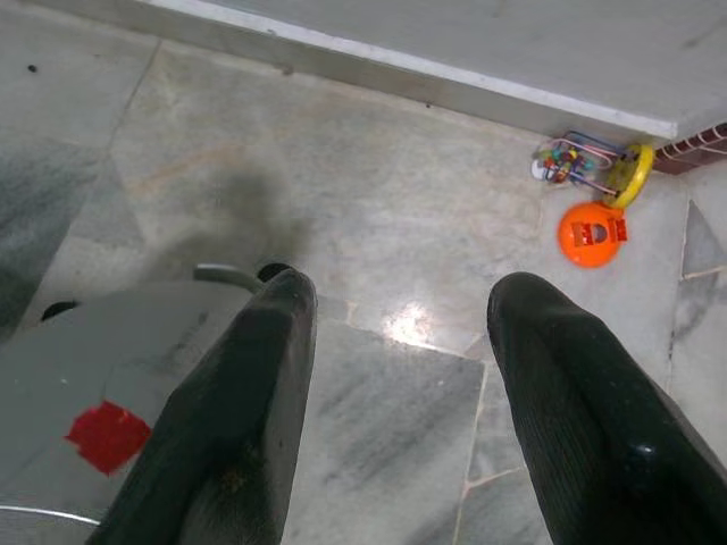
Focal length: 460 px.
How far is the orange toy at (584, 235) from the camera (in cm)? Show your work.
Actual span ≈ 9.1 cm
Edge pixels: (558, 235), (626, 235)
Span in pixels = 626 - 558 = 68 px
Depth = focal length * actual span / span in pixels = 460 * 9.1 / 68 = 61.6 cm
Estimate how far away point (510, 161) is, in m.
0.65
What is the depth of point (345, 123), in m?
0.65
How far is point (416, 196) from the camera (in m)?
0.65
